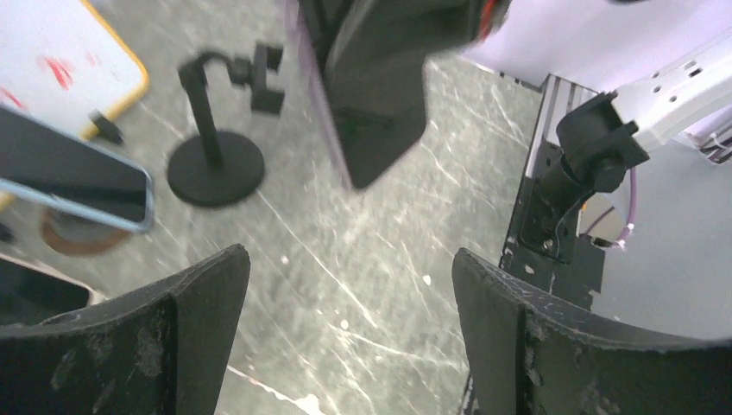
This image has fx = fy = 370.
Operator: Horizontal direction for moving the black phone stand at (217, 160) to the whiteboard at (72, 73)? (left/right)
(A) right
(B) left
Robot: (B) left
Operator: To reach the whiteboard at (72, 73), which vertical direction in the picture must the black phone stand at (217, 160) travel?
(A) down
(B) up
Robot: (B) up
